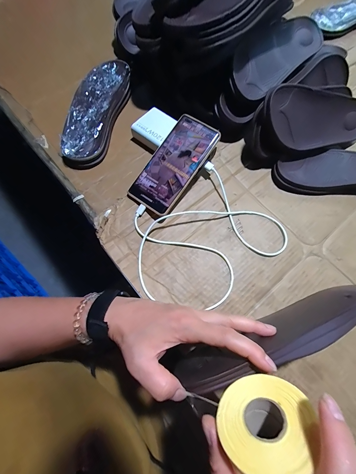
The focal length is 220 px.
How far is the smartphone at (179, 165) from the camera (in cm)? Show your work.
Opposite edges: (204, 123), (145, 207)
Real size parallel to the image plane ≈ 16.6 cm
Size in pixels = √((204 − 145)² + (207 − 123)²) = 103 px
Depth = focal length × real size ÷ size in pixels = 220 × 16.6 ÷ 103 = 35.5 cm
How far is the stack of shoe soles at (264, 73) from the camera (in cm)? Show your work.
Opposite edges: (311, 18), (215, 126)
Real size parallel to the image plane ≈ 27.3 cm
Size in pixels = √((311 − 215)² + (126 − 18)²) = 144 px
Depth = focal length × real size ÷ size in pixels = 220 × 27.3 ÷ 144 = 41.7 cm
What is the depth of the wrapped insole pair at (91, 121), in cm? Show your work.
Opposite edges: (117, 59), (72, 168)
Real size parallel to the image plane ≈ 22.5 cm
Size in pixels = √((117 − 72)² + (168 − 59)²) = 118 px
Depth = focal length × real size ÷ size in pixels = 220 × 22.5 ÷ 118 = 41.9 cm
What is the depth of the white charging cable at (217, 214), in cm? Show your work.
Opposite edges: (152, 299), (255, 211)
Real size parallel to the image plane ≈ 21.3 cm
Size in pixels = √((255 − 152)² + (299 − 211)²) = 135 px
Depth = focal length × real size ÷ size in pixels = 220 × 21.3 ÷ 135 = 34.7 cm
